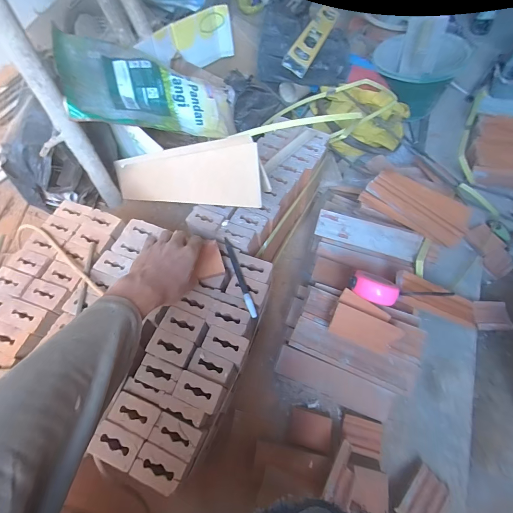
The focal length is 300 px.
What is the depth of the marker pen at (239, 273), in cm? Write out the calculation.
Edges: (224, 237), (255, 318)
True size parallel to the image plane ≈ 14.3 cm
Size in pixels = √((255 - 224)² + (318 - 237)²) = 87 px
Depth = focal length · true size / size in pixels = 300 · 14.3 / 87 = 49.3 cm
